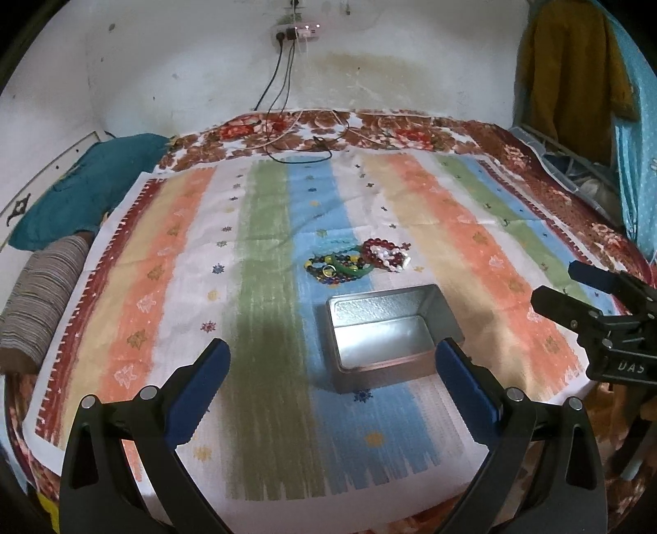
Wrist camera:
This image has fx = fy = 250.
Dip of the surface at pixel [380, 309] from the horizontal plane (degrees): 85
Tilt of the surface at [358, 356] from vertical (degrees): 88
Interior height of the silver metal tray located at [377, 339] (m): 0.059
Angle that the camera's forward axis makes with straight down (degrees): 44
